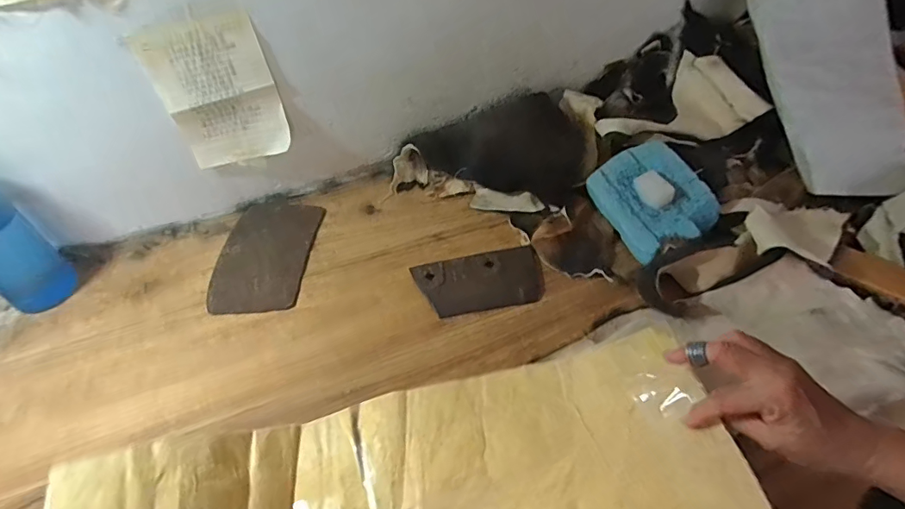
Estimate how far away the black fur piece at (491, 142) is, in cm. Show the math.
Edges: (399, 147), (598, 159)
Actual size: about 32.0 cm
Size in the image = sqrt((598 - 399)^2 + (159 - 147)^2) = 199 px
Focal length: about 490 px
Depth = focal length * actual size / size in the image = 490 * 32.0 / 199 = 78.8 cm
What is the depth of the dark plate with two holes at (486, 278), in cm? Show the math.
Edges: (420, 290), (542, 269)
Actual size: about 17.0 cm
Size in the image = sqrt((542 - 420)^2 + (290 - 269)^2) = 124 px
Depth = focal length * actual size / size in the image = 490 * 17.0 / 124 = 67.2 cm
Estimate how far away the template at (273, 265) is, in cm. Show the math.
Edges: (283, 200), (245, 313)
Actual size: about 17.7 cm
Size in the image = sqrt((283 - 245)^2 + (313 - 200)^2) = 119 px
Depth = focal length * actual size / size in the image = 490 * 17.7 / 119 = 72.9 cm
